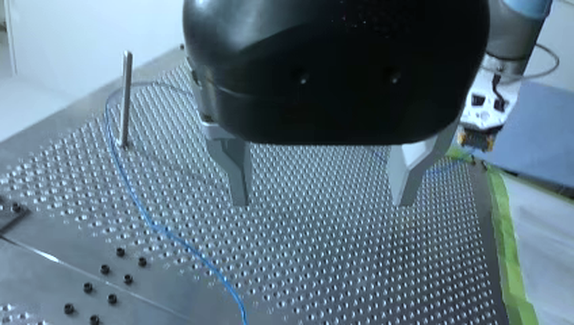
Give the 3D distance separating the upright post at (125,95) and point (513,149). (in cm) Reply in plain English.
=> About 95.5 centimeters apart.
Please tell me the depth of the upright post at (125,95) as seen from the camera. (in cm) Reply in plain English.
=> The upright post at (125,95) sits about 62.0 centimeters away.
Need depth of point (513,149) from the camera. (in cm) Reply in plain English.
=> 108.5 centimeters or so.
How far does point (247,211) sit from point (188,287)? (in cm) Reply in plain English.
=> Estimated: 16.6 centimeters.
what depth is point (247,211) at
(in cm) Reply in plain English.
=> 63.2 centimeters.
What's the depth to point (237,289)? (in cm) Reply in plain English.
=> 51.6 centimeters from the camera.
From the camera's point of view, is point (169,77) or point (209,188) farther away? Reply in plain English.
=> Point (169,77) is the farther one.
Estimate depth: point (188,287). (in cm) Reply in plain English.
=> About 49.7 centimeters from the camera.
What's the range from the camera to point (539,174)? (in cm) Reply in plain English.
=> 102.6 centimeters from the camera.
